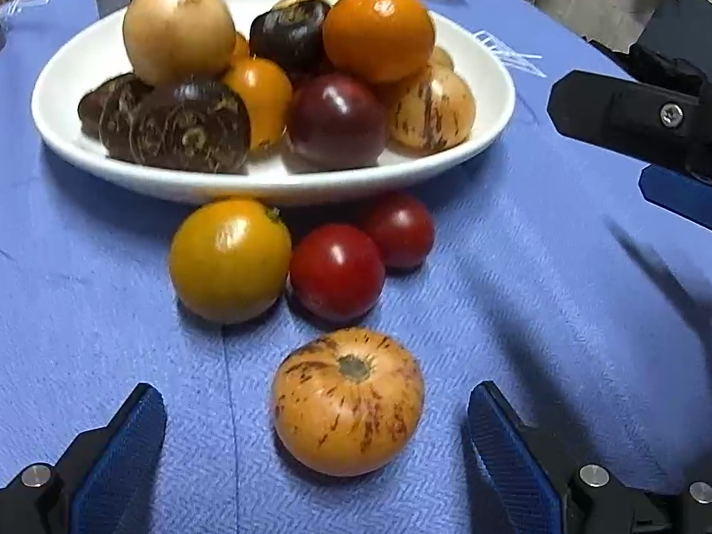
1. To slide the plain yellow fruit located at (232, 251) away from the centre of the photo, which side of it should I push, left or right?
Right
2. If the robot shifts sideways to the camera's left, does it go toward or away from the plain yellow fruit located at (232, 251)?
Toward
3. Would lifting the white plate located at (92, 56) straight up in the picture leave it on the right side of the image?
No
